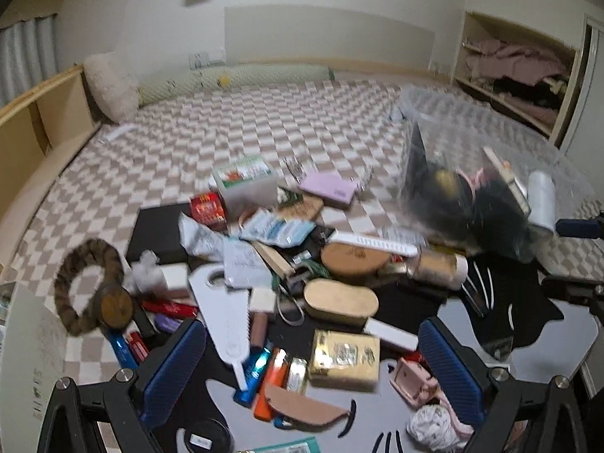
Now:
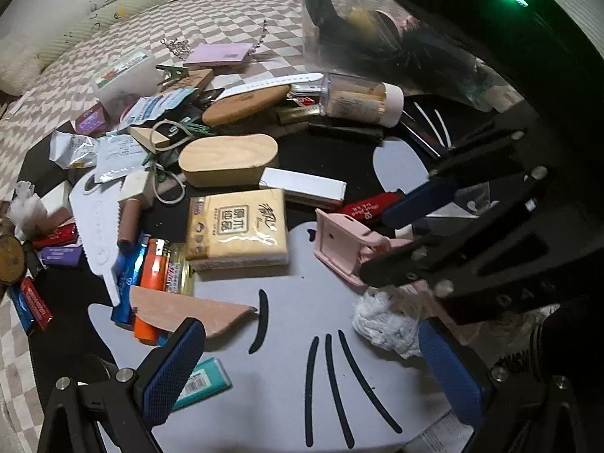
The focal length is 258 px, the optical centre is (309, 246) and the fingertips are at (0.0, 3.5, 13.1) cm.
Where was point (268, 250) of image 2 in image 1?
[366, 378]
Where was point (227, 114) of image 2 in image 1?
[346, 269]
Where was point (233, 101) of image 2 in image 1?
[348, 253]
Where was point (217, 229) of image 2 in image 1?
[335, 358]
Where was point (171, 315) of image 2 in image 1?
[294, 407]
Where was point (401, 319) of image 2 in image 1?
[437, 428]
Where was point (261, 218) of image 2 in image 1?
[365, 357]
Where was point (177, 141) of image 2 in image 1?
[300, 273]
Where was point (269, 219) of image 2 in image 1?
[370, 359]
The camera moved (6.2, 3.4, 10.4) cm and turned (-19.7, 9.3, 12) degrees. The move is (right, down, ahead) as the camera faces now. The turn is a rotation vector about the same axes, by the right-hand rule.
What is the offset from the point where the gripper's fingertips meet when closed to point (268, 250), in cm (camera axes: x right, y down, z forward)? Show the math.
Match in image 1: (366, 378)
Lens distortion: too large to triangulate
Depth: about 16.5 cm
Right of the camera = (x - centre x) * depth / focal length = (268 - 309) * 16.5 / 258 = -2.6 cm
Down from the camera = (y - centre y) * depth / focal length = (250 - 246) * 16.5 / 258 = 0.3 cm
From the fingertips = (right, down, depth) - fingertips = (-2.6, 0.3, 16.5) - (0.0, 3.5, 13.1) = (-2.6, -3.2, 3.4) cm
Would the fingertips close on that exact spot? no
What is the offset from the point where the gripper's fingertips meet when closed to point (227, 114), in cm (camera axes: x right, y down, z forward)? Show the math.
Match in image 1: (346, 269)
Lens distortion: too large to triangulate
Depth: about 19.6 cm
Right of the camera: about -7.2 cm
Down from the camera: about -11.5 cm
From the fingertips = (right, down, depth) - fingertips = (-7.2, -11.5, 19.6) - (0.0, 3.5, 13.1) = (-7.2, -15.0, 6.5) cm
Would the fingertips close on that exact spot? no
